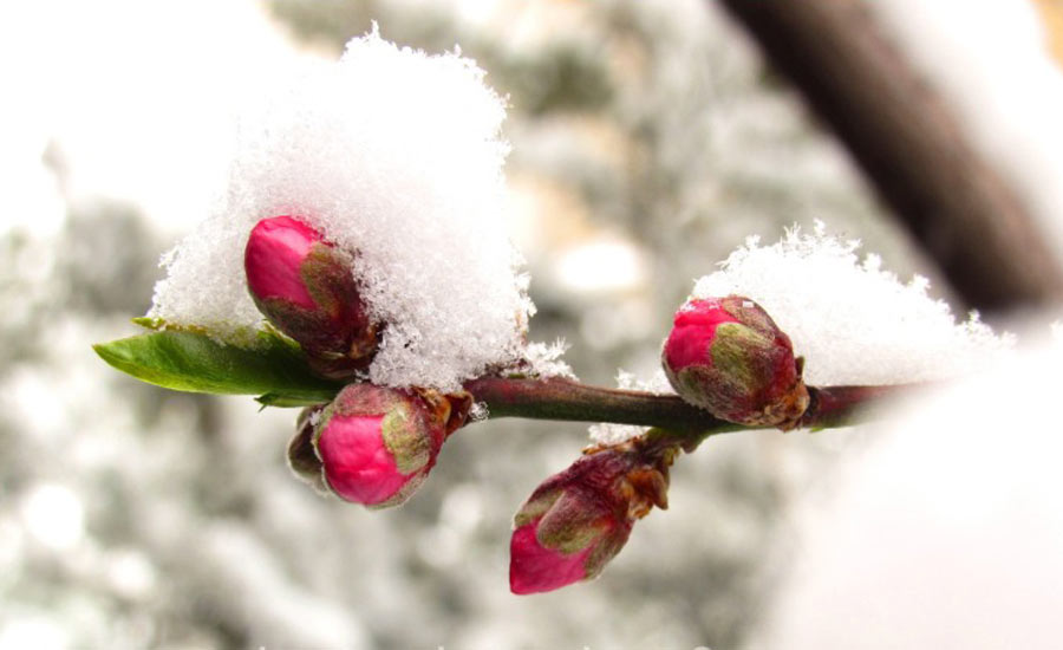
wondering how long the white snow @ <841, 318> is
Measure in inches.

Along its longest axis, the white snow @ <841, 318> measures 1.2 inches.

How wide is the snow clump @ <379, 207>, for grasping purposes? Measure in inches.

The true width of the snow clump @ <379, 207> is 0.9 inches.

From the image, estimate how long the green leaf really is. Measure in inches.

The span of the green leaf along its longest direction is 0.7 inches.

